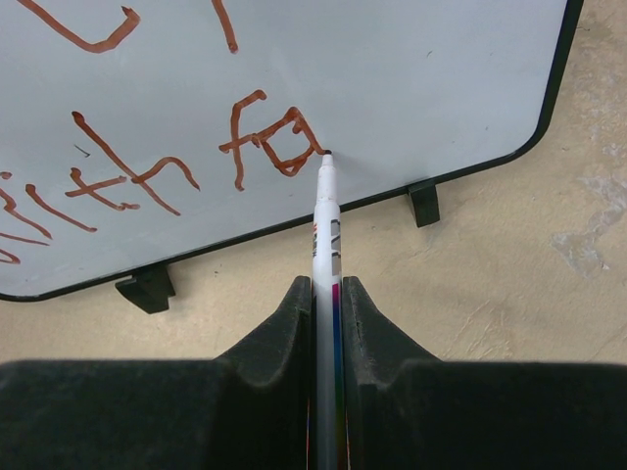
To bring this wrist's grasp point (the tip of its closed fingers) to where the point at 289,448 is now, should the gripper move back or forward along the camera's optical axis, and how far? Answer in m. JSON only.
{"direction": "back", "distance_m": 0.082}

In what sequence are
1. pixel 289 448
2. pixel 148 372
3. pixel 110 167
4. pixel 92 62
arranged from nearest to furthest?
pixel 148 372 → pixel 289 448 → pixel 92 62 → pixel 110 167

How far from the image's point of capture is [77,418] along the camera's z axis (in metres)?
0.032

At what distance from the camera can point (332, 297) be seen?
5.05 inches

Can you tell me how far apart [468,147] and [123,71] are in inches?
5.88

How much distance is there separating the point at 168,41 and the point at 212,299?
0.514 ft

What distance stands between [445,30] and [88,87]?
0.125 meters

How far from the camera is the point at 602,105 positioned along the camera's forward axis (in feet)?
0.761

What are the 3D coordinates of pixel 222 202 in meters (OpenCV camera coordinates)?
(-0.043, -0.016, 0.206)

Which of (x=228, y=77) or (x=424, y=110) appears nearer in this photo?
(x=228, y=77)

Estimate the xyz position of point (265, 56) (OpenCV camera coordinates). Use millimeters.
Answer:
(-16, -61, 148)

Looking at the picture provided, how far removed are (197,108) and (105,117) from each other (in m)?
0.033

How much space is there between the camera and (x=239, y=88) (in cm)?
15.7

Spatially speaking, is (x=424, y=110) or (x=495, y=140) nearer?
(x=424, y=110)

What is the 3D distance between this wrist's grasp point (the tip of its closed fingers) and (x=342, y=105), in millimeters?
73

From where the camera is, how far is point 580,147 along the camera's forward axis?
23.4cm

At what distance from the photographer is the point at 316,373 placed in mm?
104

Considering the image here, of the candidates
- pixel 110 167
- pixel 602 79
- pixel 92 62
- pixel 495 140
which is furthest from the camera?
pixel 602 79

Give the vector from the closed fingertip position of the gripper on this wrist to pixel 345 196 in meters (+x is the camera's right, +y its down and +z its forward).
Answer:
(0.011, -0.037, 0.068)

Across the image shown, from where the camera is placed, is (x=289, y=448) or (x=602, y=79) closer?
(x=289, y=448)

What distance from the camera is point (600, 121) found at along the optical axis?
0.233 m

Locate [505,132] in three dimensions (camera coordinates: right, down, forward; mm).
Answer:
(91, -49, 198)

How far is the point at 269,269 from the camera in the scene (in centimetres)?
25.4

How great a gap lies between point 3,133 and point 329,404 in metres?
0.148

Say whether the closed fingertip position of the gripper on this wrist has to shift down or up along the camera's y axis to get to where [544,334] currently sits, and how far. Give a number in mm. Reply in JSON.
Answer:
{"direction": "down", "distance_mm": 40}

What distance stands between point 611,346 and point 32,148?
304 mm

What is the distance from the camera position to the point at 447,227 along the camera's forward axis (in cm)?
24.3
